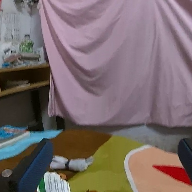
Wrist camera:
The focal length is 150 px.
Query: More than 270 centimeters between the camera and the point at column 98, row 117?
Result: Nope.
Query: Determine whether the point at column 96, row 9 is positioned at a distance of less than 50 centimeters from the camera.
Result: Nope.
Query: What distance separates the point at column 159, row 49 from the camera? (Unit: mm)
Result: 875 millimeters.
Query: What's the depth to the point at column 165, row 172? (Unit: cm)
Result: 20.5 centimeters.
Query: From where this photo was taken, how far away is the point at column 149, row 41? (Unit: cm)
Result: 90.0 centimeters.
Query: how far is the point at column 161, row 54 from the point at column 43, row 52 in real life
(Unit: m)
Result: 0.901 meters.
